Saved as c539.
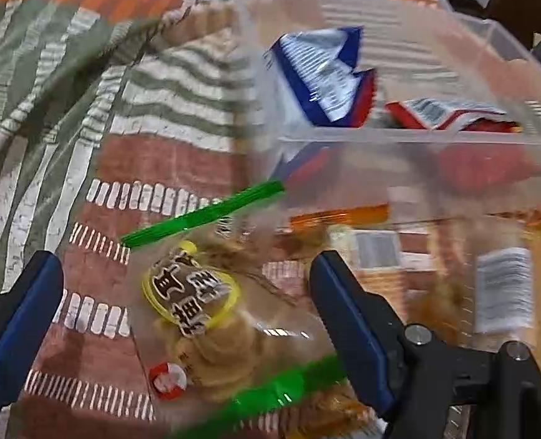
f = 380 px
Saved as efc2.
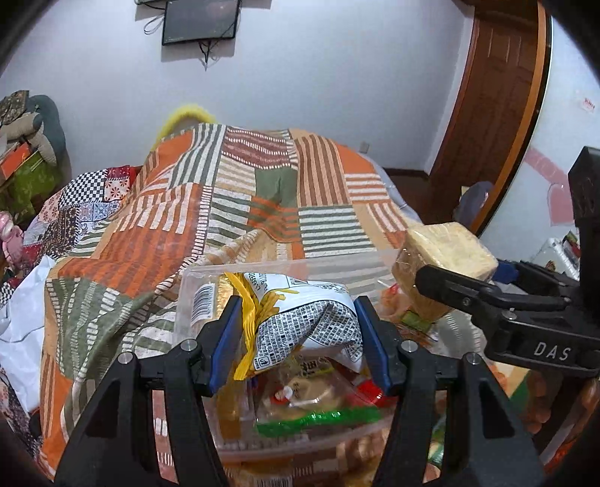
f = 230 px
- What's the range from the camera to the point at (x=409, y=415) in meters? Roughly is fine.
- approximately 0.04 m
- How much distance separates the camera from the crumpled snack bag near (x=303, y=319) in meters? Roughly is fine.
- approximately 0.10 m
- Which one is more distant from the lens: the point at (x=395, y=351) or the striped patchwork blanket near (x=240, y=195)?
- the striped patchwork blanket near (x=240, y=195)
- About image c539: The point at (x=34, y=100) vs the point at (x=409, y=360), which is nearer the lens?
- the point at (x=409, y=360)
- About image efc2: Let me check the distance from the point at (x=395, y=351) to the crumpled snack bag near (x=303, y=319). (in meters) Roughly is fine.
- approximately 0.04 m
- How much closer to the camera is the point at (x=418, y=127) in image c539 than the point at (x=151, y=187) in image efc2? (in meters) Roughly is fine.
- 0.15 m
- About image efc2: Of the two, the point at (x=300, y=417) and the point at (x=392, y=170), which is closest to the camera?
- the point at (x=300, y=417)
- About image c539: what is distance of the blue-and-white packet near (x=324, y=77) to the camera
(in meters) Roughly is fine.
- approximately 0.20 m
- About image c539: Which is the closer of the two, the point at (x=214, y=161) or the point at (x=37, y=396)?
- the point at (x=37, y=396)
